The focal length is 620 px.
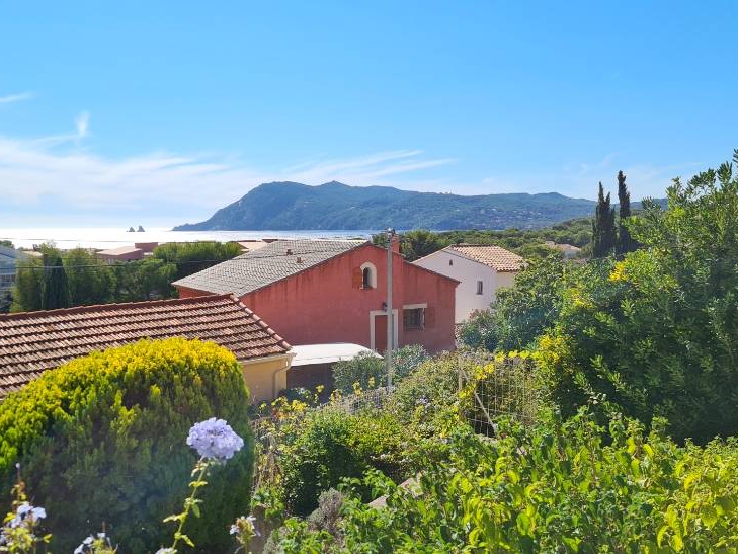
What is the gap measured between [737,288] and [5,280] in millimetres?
58352

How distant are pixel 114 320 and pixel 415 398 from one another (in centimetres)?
767

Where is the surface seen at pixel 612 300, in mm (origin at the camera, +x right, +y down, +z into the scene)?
(3352, 321, 8443)

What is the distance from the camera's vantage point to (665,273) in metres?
8.08

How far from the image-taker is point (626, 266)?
27.9 feet

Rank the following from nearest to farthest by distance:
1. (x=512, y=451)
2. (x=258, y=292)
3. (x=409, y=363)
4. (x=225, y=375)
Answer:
(x=512, y=451), (x=225, y=375), (x=409, y=363), (x=258, y=292)

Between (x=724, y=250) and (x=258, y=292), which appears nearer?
(x=724, y=250)

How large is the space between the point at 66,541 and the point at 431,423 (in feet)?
17.0

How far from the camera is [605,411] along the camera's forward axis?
23.2 feet

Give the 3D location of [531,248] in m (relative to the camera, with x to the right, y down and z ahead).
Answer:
(15.16, -2.63, 57.33)

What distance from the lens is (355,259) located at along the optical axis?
2727cm

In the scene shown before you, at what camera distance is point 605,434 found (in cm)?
757

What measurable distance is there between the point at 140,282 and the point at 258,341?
33.8 metres

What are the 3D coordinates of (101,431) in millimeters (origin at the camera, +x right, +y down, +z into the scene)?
(-2711, 1573, 6369)

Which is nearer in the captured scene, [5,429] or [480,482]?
[480,482]

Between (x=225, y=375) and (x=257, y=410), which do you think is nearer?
(x=225, y=375)

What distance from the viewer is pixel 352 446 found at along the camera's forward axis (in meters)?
8.55

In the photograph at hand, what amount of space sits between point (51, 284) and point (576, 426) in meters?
45.2

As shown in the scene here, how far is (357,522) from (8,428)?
175 inches

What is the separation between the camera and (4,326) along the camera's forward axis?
1348 cm

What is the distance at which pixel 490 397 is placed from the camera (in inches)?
435

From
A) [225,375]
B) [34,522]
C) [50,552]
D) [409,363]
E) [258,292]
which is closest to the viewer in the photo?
[34,522]

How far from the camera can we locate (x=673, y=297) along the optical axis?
7.71m
